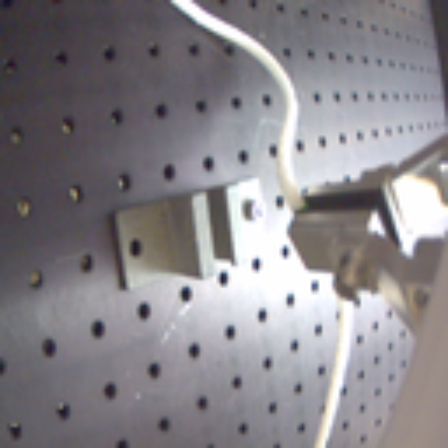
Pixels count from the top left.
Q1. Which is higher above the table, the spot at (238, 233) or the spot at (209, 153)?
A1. The spot at (238, 233)

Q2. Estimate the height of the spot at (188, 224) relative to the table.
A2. 2.2 centimetres

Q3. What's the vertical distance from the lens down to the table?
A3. 17.0 centimetres

